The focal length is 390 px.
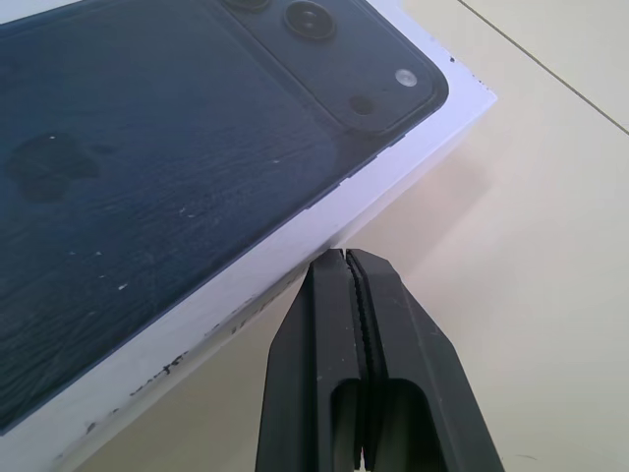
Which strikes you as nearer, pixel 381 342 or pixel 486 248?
pixel 381 342

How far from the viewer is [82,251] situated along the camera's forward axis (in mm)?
76

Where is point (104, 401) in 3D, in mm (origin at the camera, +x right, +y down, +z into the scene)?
(-36, 29, 67)

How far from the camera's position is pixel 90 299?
73 mm

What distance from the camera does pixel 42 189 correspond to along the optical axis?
0.079 metres

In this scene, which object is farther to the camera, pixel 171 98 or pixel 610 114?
pixel 610 114

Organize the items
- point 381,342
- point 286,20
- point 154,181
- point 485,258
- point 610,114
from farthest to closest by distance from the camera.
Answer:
point 610,114 → point 485,258 → point 286,20 → point 154,181 → point 381,342

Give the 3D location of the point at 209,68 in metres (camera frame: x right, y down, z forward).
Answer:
(-0.026, -0.043, 0.100)

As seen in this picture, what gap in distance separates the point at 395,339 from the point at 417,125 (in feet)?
0.221

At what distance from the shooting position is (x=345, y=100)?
0.105 meters

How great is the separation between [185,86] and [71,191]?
1.47 inches

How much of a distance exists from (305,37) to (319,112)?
0.027 metres

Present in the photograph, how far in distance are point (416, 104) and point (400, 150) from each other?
0.059 ft

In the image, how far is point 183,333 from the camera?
7.4 centimetres

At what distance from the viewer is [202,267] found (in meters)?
0.080

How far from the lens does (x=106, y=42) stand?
9.7cm

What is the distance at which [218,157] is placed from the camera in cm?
9.0

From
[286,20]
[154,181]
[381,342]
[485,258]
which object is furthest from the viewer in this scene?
[485,258]

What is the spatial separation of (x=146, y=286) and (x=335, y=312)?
37mm

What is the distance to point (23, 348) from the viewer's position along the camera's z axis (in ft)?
0.220

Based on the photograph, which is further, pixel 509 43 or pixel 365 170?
pixel 509 43

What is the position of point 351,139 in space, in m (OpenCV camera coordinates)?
(0.011, -0.025, 0.100)
